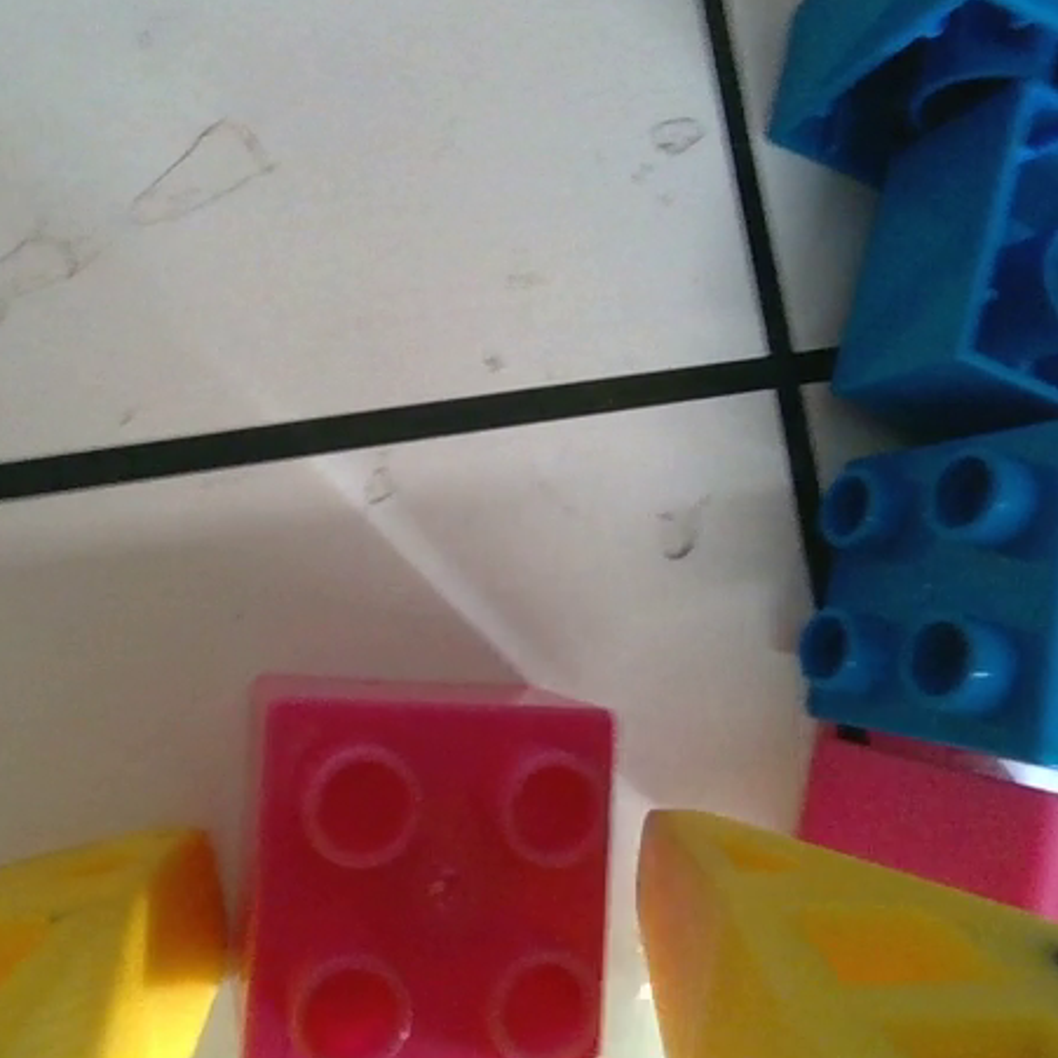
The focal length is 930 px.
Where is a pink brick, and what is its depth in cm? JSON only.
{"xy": [423, 932], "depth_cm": 8.1}
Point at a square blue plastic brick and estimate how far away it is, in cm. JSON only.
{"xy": [986, 622], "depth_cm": 8.5}
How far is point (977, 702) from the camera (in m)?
0.082
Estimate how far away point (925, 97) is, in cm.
10.2
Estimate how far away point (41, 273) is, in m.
0.093
